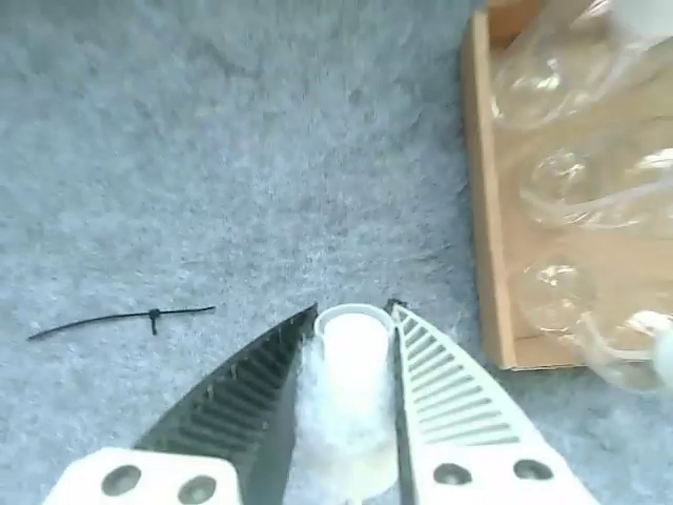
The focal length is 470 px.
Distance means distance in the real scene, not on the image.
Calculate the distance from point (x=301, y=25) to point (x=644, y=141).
roughly 17.3 centimetres
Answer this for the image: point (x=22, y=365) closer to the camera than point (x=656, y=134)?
no
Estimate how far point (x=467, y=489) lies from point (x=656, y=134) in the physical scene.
It's about 22.4 centimetres.
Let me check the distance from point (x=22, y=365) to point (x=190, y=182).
Just about 14.7 centimetres.
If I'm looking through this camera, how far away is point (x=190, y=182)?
About 24.9 centimetres.
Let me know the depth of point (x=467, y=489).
Point (x=467, y=489) sits about 7.0 centimetres away.
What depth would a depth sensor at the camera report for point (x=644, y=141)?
I'd say 22.7 centimetres.
